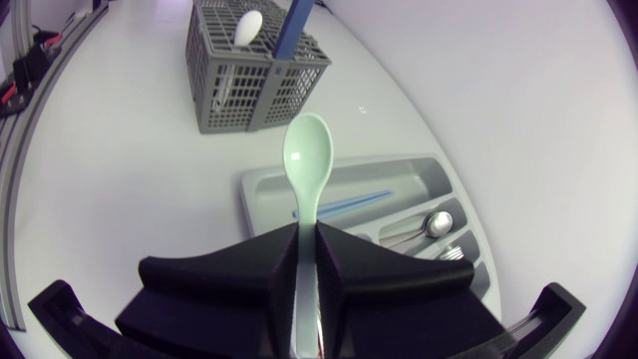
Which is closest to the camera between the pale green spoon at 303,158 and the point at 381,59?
the pale green spoon at 303,158
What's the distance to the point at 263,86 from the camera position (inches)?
approximately 9.2 in
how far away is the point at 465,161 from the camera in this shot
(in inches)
approximately 20.2 in
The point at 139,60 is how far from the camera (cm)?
approximately 27.6 cm
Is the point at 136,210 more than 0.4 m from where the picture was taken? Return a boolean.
false
